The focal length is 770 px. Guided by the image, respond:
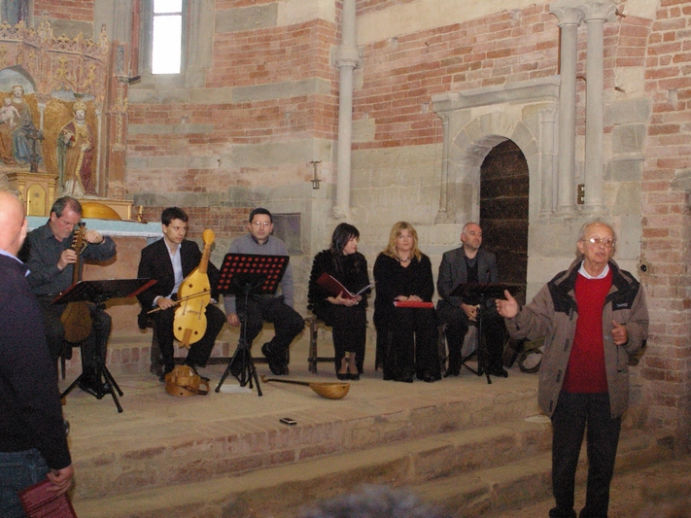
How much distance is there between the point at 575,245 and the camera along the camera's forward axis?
7934 millimetres

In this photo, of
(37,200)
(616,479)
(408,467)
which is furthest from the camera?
(37,200)

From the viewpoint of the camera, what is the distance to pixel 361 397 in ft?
20.6

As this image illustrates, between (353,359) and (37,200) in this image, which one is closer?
(353,359)

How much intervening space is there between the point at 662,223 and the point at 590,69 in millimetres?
1706

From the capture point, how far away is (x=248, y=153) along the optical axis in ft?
36.2

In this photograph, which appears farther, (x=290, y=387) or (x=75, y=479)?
(x=290, y=387)

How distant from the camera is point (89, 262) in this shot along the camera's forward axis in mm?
7390

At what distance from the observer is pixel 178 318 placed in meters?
6.21

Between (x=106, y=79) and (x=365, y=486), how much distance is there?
373 inches

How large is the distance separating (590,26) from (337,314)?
3.91 meters

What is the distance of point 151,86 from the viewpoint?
11675mm

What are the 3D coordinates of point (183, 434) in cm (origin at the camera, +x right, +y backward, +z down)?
(-102, -487, 111)

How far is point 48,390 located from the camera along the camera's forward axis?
2.65 meters

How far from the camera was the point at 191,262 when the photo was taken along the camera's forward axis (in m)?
6.73

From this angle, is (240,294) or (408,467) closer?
(408,467)

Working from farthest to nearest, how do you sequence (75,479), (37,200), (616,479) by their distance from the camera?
1. (37,200)
2. (616,479)
3. (75,479)

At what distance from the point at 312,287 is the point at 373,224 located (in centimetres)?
316

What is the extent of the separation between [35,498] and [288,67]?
347 inches

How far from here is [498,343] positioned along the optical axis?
24.8 feet

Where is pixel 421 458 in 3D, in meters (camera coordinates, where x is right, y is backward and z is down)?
(0.54, -5.53, 1.42)

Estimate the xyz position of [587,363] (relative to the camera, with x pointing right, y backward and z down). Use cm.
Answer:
(136, -438, 59)

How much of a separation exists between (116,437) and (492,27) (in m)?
6.48
